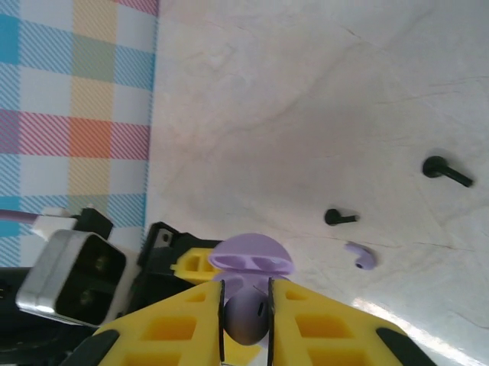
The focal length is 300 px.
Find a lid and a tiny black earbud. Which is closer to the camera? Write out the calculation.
Lid: at (255, 253), depth ≈ 15.5 cm
Tiny black earbud: at (333, 217), depth ≈ 28.3 cm
Depths: 15.5 < 28.3
Closer: lid
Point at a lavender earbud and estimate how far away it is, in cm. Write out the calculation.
Pixel: (365, 262)
Endpoints: (354, 243), (370, 269)
Span in the image = √((370 - 354)² + (269 - 243)²) = 31 px
Physical span ≈ 2.6 cm
Depth = focal length · physical span / span in the image = 300 · 2.6 / 31 = 25.2 cm
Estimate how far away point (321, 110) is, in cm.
30.3
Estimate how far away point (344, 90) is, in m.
0.281
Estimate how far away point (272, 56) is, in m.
0.362
